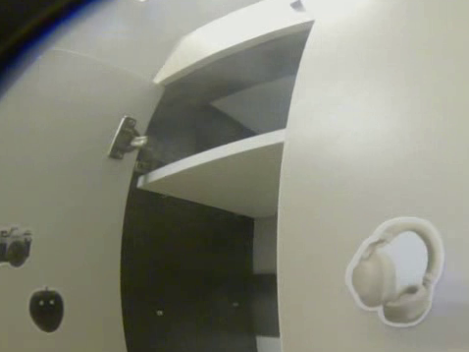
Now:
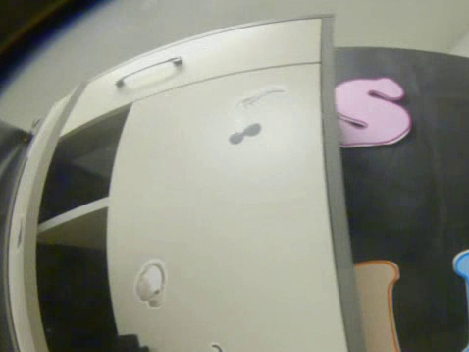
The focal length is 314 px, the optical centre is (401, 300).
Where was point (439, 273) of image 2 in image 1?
out of view
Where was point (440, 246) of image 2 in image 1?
out of view
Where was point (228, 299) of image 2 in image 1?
out of view
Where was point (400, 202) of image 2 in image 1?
out of view
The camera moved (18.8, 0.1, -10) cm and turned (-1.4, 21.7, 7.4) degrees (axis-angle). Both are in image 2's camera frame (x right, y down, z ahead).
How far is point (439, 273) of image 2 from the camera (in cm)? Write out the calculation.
In image 1: out of view, so can't triangulate
Depth by eye ≈ 66.4 cm
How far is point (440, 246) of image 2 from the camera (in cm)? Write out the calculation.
In image 1: out of view, so can't triangulate
Depth by eye ≈ 65.5 cm
